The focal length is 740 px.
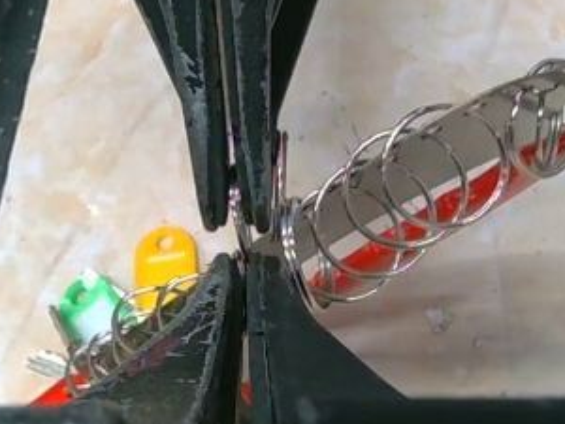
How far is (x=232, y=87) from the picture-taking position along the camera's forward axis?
139mm

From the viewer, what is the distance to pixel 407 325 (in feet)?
0.785

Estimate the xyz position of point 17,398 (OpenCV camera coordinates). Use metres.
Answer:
(-0.089, 0.063, 0.250)

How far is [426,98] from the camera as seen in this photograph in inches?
10.78

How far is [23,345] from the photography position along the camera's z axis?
0.846 ft

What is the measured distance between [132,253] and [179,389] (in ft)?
0.620

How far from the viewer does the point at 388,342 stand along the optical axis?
238 mm

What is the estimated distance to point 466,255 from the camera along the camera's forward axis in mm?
246

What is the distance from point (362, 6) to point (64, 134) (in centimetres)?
13.1

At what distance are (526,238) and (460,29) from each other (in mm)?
90

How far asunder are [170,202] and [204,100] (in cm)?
14.0

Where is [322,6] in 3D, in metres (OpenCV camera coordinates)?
(0.017, -0.085, 0.300)

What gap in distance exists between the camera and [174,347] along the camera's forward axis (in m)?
0.096

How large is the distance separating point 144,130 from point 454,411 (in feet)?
0.865

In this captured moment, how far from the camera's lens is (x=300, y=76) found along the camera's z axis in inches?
11.30

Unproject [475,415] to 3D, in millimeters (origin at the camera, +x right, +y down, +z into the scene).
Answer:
(9, 10, 36)

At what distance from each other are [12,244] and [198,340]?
0.200m

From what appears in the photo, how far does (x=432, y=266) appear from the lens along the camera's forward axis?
0.808 feet
